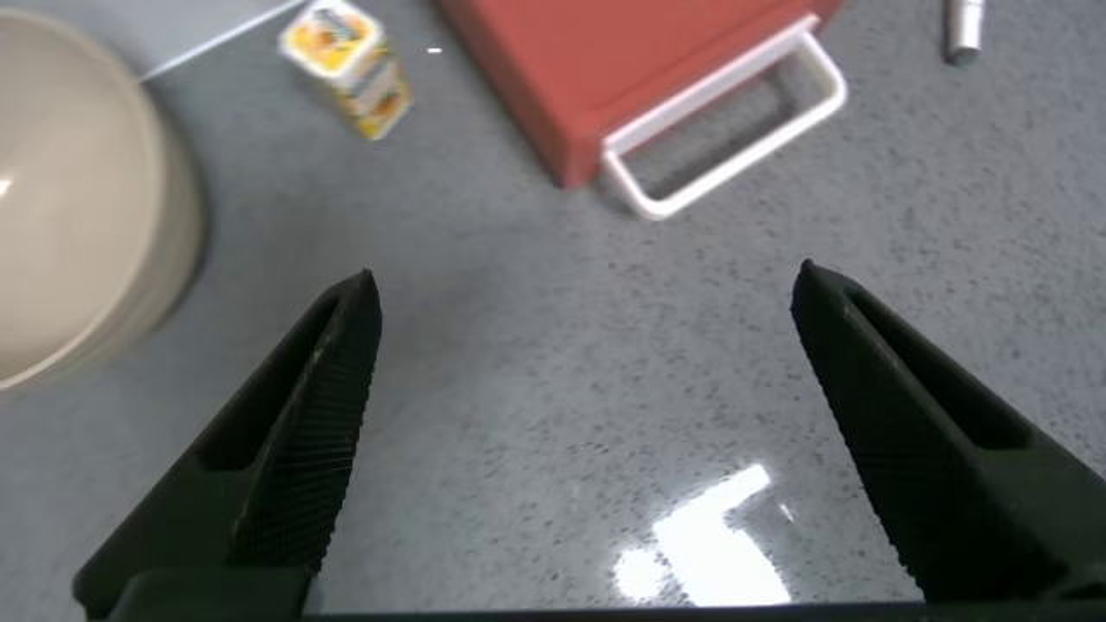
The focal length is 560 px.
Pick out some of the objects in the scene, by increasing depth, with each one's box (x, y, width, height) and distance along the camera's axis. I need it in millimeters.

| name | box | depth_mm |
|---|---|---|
| small yellow carton | [280, 0, 131, 140] | 294 |
| red box | [442, 0, 400, 187] | 296 |
| beige bowl | [0, 10, 202, 380] | 344 |

